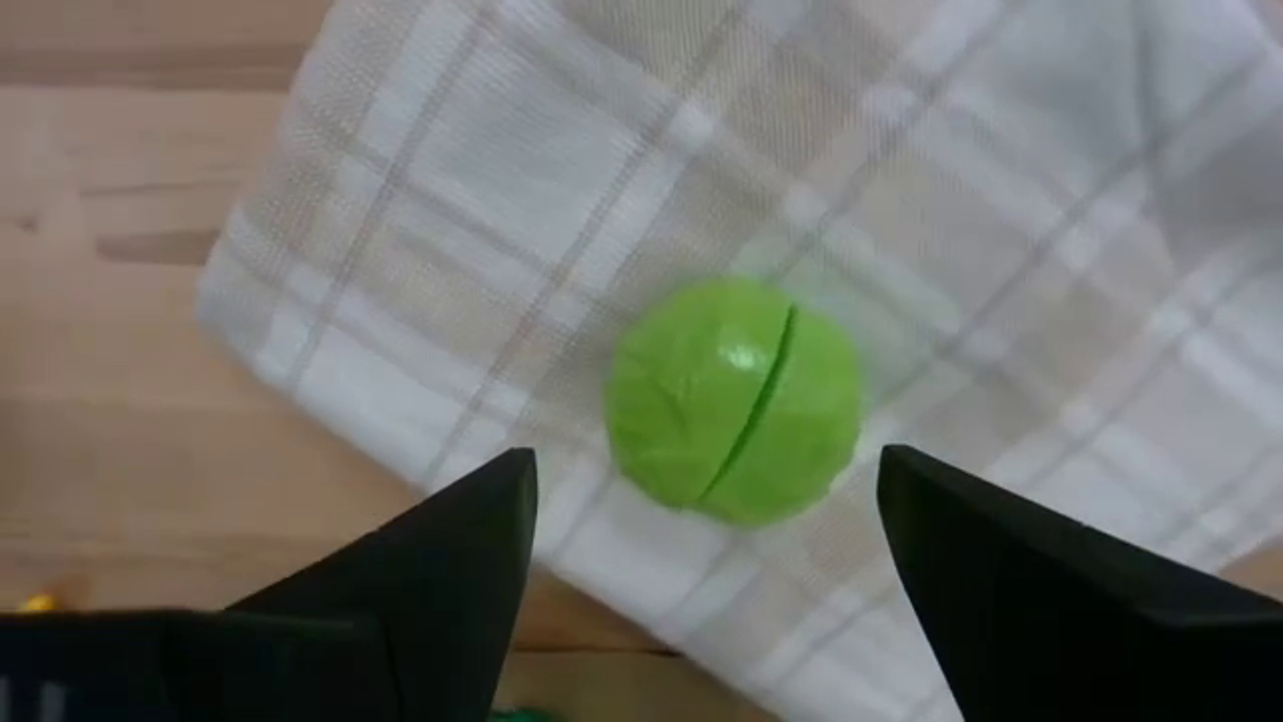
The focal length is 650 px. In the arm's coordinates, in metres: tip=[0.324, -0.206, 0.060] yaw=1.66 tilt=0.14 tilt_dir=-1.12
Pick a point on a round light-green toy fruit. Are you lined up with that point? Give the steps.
Round light-green toy fruit: pixel (736, 398)
Going straight down, the gripper lands at: (719, 447)
Offset right in the picture ≈ 0.003 m
Offset up in the picture ≈ 0.009 m
Picture right, in the arm's axes = (cos(yaw), sin(yaw)) = (cos(1.66), sin(1.66)) = (-0.089, 0.996)
Picture up, in the arm's axes = (-sin(yaw), cos(yaw)) = (-0.996, -0.089)
Move = offset right × picture right + offset up × picture up = 0.003 × (-0.089, 0.996) + 0.009 × (-0.996, -0.089) = (-0.009, 0.002) m
New position = tip + move = (0.324, -0.206) + (-0.009, 0.002) = (0.315, -0.204) m
Length of the move = √((-0.009)² + 0.002²) = 0.009 m
Lined up (within 0.02 m)? 0.009 < 0.02, so yes
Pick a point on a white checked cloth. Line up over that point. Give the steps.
White checked cloth: pixel (1043, 223)
Going straight down, the gripper lands at: (719, 447)
Offset right in the picture ≈ 0.063 m
Offset up in the picture ≈ 0.033 m
Picture right, in the arm's axes = (cos(yaw), sin(yaw)) = (cos(1.66), sin(1.66)) = (-0.089, 0.996)
Picture up, in the arm's axes = (-sin(yaw), cos(yaw)) = (-0.996, -0.089)
Move = offset right × picture right + offset up × picture up = 0.063 × (-0.089, 0.996) + 0.033 × (-0.996, -0.089) = (-0.038, 0.060) m
New position = tip + move = (0.324, -0.206) + (-0.038, 0.060) = (0.286, -0.146) m
Length of the move = √((-0.038)² + 0.060²) = 0.071 m
Lined up before the move (within 0.02 m)? 0.071 ≥ 0.02, so no
